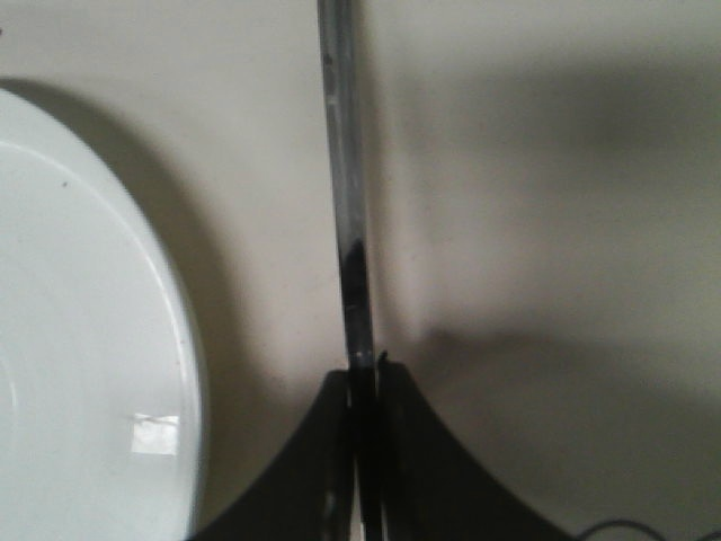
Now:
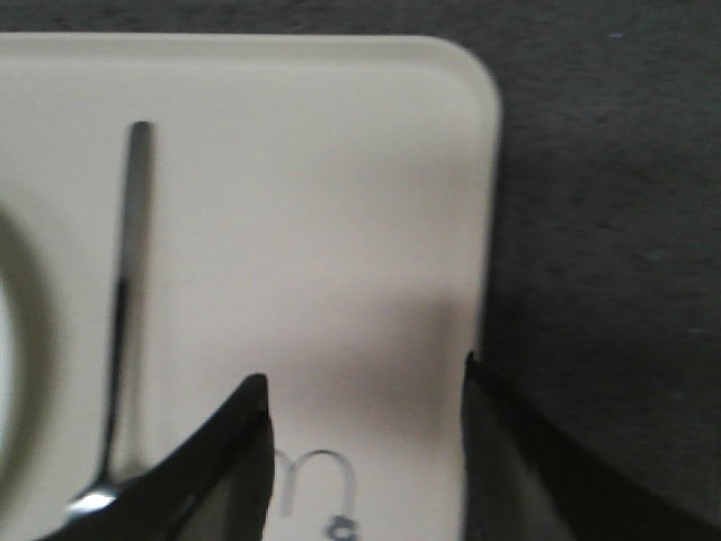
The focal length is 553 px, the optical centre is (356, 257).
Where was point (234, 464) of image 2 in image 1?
on the gripper
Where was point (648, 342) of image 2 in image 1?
out of view
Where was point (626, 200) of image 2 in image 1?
out of view
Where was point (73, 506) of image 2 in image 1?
out of view
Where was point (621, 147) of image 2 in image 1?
out of view
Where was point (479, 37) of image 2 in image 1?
out of view
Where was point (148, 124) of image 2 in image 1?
out of view
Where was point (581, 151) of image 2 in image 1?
out of view
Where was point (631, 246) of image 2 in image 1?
out of view
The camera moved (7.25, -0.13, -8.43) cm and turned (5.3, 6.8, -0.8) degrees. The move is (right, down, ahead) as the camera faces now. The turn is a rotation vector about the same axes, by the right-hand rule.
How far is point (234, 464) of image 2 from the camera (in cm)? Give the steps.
Match in image 1: it moves with the camera, so can't triangulate
Depth: about 8.3 cm
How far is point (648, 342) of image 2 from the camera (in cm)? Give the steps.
Match in image 1: out of view, so can't triangulate
Depth: about 20.4 cm
